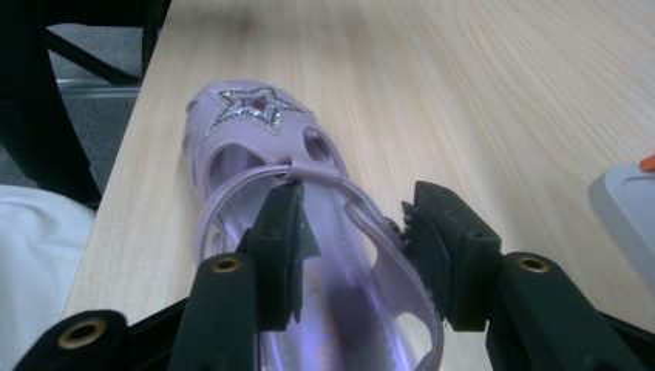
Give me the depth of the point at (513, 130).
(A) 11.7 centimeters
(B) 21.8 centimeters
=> B
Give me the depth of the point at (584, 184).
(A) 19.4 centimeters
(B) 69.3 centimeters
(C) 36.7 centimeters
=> A
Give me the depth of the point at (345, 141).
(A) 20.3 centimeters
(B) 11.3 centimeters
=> A
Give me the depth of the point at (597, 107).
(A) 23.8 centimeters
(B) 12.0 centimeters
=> A
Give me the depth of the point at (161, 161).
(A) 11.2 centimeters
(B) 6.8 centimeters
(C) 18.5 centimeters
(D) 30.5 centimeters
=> C
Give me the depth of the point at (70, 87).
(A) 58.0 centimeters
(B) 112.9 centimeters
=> B
